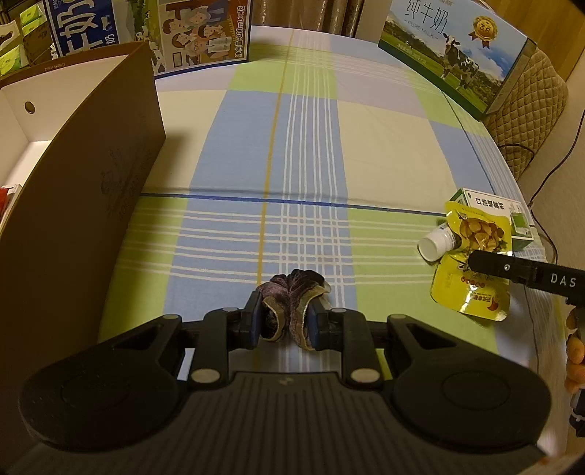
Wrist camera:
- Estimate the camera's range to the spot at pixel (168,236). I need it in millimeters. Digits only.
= 212
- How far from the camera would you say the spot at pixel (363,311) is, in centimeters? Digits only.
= 20.0
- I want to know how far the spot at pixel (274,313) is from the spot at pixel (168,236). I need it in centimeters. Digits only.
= 12.5
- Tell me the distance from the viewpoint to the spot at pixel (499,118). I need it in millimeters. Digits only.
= 529
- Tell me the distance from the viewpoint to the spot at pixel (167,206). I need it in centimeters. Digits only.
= 22.5
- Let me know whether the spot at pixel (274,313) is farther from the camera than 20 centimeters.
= No
